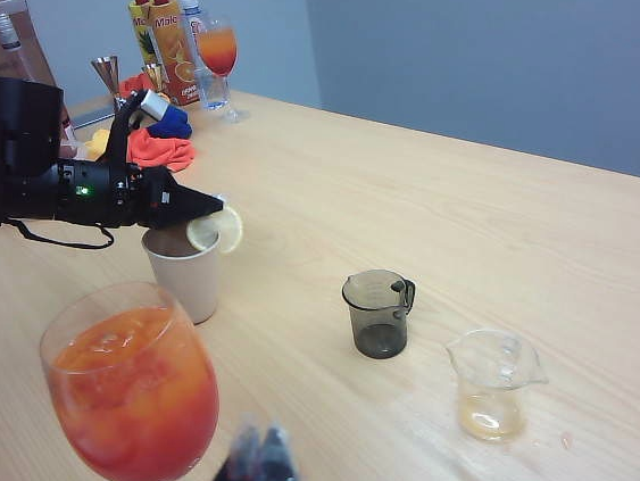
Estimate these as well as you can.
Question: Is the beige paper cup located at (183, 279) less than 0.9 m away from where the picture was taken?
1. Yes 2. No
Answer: 1.

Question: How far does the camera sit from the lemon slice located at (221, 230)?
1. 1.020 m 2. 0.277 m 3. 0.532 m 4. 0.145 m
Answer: 3.

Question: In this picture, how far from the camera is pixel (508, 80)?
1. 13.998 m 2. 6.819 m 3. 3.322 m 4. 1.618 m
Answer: 4.

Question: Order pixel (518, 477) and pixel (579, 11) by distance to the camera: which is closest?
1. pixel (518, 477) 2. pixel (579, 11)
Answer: 1.

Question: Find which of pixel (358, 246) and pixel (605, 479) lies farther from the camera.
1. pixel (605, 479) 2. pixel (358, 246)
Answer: 2.

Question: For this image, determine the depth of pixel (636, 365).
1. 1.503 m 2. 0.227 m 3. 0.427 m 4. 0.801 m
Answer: 3.

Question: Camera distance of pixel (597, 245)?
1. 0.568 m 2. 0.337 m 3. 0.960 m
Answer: 1.

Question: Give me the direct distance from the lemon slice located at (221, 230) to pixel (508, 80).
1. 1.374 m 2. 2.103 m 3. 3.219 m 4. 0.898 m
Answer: 1.

